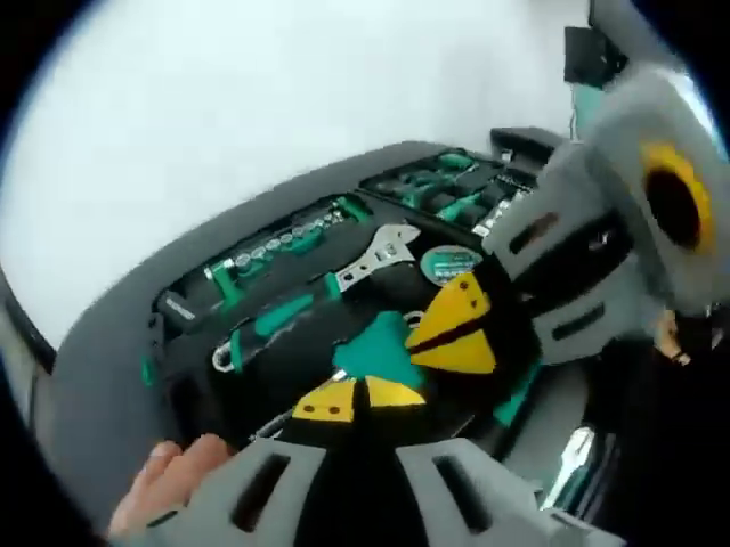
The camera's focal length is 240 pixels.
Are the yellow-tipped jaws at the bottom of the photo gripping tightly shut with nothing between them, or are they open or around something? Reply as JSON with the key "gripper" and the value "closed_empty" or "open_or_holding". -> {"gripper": "open_or_holding"}
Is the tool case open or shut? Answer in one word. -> Open
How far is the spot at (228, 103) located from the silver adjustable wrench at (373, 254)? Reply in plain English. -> Around 0.424 m, point to point.
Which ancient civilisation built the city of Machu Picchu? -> The Inca
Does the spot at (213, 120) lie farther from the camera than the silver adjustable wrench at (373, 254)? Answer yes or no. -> Yes
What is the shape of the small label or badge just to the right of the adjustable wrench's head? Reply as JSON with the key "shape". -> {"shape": "oval"}
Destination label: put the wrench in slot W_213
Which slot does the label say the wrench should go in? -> Slot W_213
